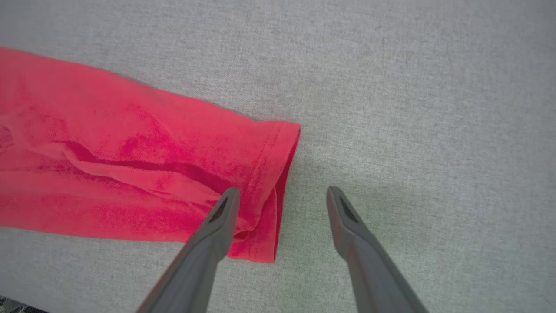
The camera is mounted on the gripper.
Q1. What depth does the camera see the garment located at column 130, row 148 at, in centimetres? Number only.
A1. 14.8

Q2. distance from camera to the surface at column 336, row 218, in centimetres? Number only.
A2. 8.9

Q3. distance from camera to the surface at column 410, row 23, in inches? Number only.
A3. 7.3

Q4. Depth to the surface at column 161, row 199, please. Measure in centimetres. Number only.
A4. 15.1

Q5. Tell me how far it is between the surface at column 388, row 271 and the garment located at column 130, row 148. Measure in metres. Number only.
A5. 0.165

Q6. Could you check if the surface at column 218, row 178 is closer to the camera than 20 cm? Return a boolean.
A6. true

